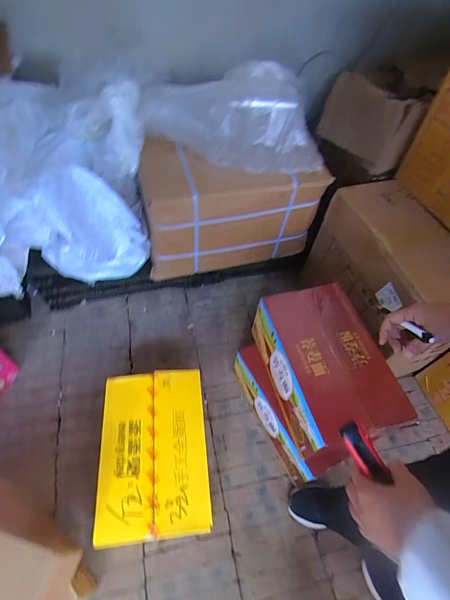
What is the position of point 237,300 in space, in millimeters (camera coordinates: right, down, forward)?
(48, 1, 1257)

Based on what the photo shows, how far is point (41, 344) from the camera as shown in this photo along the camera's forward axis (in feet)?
3.70

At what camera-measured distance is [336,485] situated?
0.92 metres

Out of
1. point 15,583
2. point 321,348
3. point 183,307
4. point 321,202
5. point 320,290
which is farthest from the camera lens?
point 183,307

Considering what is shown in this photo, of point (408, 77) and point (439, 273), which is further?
point (408, 77)

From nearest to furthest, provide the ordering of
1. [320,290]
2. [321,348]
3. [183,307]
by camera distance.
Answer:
1. [321,348]
2. [320,290]
3. [183,307]

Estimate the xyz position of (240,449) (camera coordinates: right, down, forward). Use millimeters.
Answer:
(48, 454, 1003)

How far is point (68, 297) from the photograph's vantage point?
113.5 centimetres

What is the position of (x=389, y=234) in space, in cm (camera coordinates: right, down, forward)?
(43.6, -17.3, 87.6)

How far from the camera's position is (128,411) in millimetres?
886

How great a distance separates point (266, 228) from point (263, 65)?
428mm

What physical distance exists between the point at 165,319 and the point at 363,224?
745 millimetres

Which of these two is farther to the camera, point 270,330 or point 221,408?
point 221,408

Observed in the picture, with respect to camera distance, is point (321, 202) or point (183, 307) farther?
point (183, 307)

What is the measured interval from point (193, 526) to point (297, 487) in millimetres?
329

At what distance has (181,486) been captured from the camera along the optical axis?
2.621 feet

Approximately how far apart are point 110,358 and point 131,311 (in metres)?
0.20

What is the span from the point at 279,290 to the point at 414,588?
107.8 centimetres

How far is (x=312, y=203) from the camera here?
3.264 feet

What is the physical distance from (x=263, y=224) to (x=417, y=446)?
2.760 feet

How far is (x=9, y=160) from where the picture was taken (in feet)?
2.37

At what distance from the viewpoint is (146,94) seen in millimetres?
807

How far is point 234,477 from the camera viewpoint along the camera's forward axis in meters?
0.95
